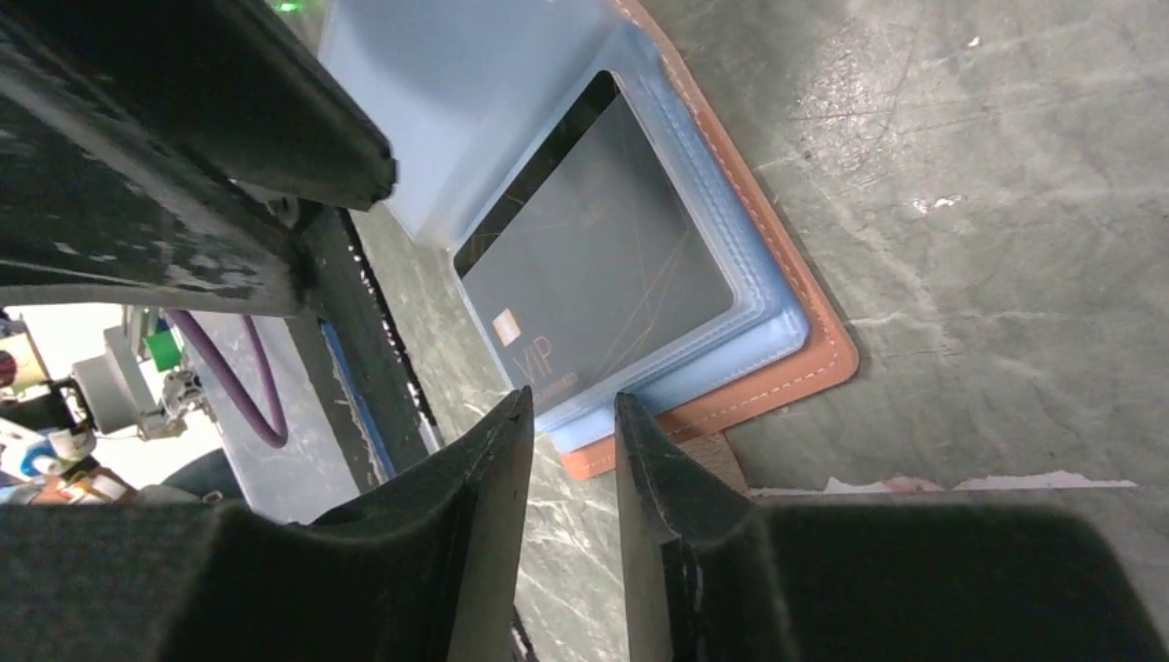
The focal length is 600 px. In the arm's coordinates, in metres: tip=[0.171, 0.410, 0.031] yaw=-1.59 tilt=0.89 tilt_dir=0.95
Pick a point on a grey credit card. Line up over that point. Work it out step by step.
Grey credit card: pixel (594, 282)
Where the gripper would land: (591, 394)
Offset right in the image ≈ 0.002 m
Offset up in the image ≈ 0.031 m
Image right, in the arm's axes = (cos(yaw), sin(yaw)) = (cos(-1.59), sin(-1.59)) = (-0.019, -1.000)
Image up, in the arm's axes = (-sin(yaw), cos(yaw)) = (1.000, -0.019)
Move = offset right × image right + offset up × image up = 0.002 × (-0.019, -1.000) + 0.031 × (1.000, -0.019) = (0.031, -0.003) m
Goal = tip + move = (0.171, 0.410) + (0.031, -0.003) = (0.202, 0.407) m
Distance to move = √(0.031² + (-0.003)²) = 0.031 m
Lined up already (within 0.02 m)? 0.031 ≥ 0.02, so no
